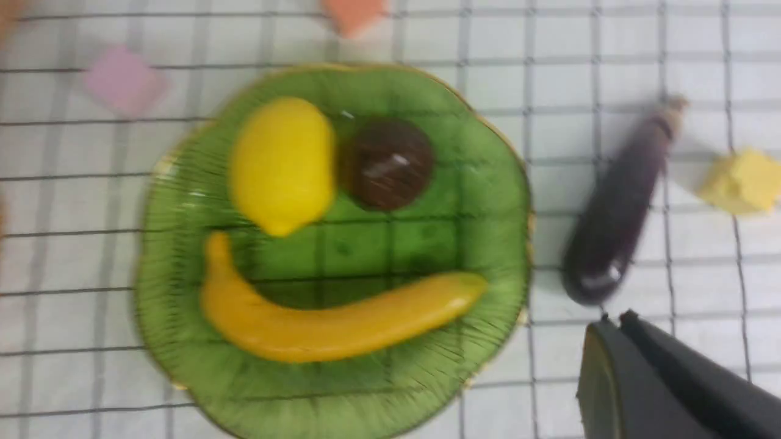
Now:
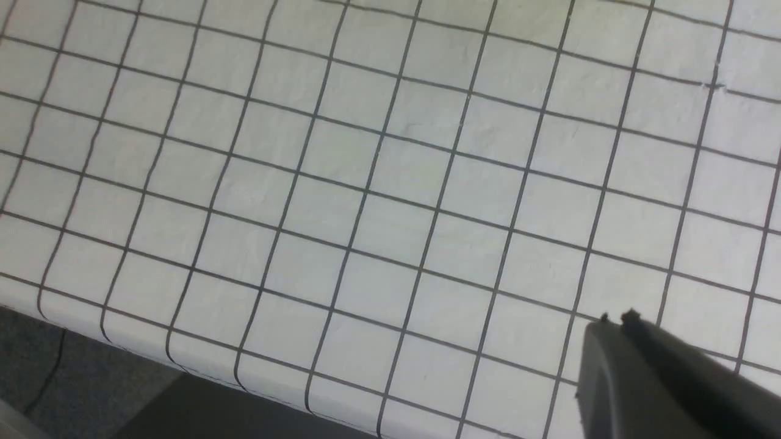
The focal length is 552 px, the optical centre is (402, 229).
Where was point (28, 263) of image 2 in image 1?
out of view
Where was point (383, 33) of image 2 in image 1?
out of view
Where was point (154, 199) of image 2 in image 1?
out of view
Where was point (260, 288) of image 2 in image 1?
out of view
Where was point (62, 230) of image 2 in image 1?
out of view
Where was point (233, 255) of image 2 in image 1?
out of view
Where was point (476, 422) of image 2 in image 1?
out of view
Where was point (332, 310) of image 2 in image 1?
out of view
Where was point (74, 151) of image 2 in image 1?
out of view
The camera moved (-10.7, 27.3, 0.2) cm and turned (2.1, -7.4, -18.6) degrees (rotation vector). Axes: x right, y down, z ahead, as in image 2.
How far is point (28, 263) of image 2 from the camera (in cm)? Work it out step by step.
Match in image 1: out of view, so can't triangulate
Estimated depth ≈ 38.1 cm
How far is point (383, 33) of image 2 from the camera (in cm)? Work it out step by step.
Match in image 1: out of view, so can't triangulate
Estimated depth ≈ 37.7 cm
